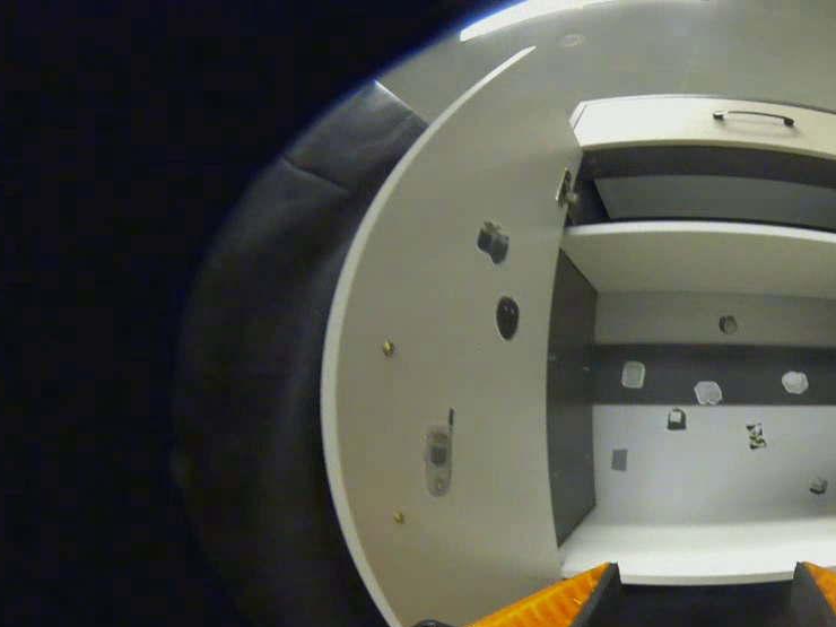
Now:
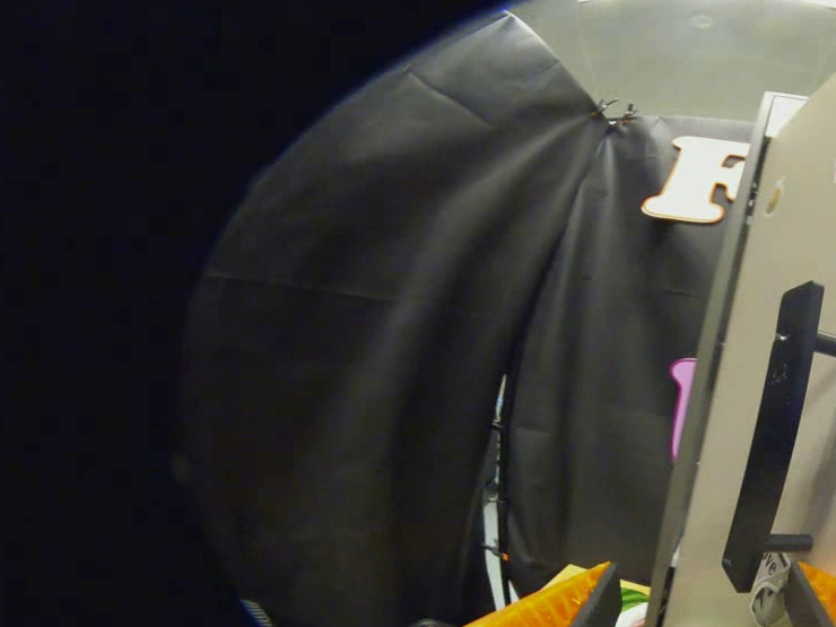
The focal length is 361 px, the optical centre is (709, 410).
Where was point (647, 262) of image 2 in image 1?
hidden
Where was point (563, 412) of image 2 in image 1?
hidden
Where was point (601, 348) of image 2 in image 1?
hidden
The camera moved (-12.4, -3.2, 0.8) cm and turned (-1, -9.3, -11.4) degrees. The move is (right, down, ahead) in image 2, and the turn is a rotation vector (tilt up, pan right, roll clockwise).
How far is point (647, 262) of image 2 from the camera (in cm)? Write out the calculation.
Same point in image 1: hidden, so can't triangulate
Estimated depth ≈ 69.6 cm
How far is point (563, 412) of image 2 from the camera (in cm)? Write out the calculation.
Same point in image 1: hidden, so can't triangulate
Estimated depth ≈ 72.1 cm
